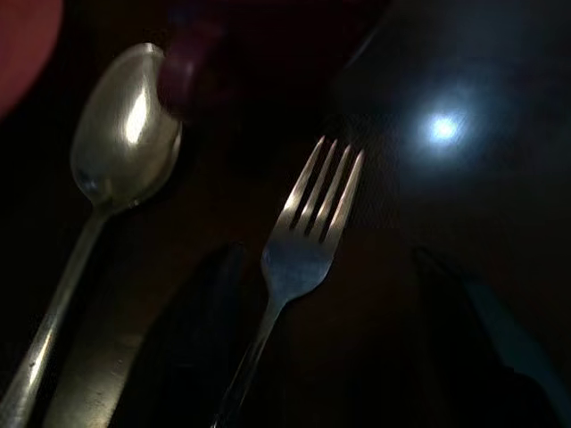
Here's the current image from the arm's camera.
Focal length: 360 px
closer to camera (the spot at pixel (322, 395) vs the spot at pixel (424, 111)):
the spot at pixel (322, 395)
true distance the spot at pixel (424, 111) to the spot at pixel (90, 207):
12.4 centimeters
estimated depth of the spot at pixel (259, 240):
11.5 centimeters
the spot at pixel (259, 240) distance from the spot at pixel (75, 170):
6.3 centimeters
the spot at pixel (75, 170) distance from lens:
11.5 centimeters
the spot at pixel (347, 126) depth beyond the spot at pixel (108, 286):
2.3 centimeters
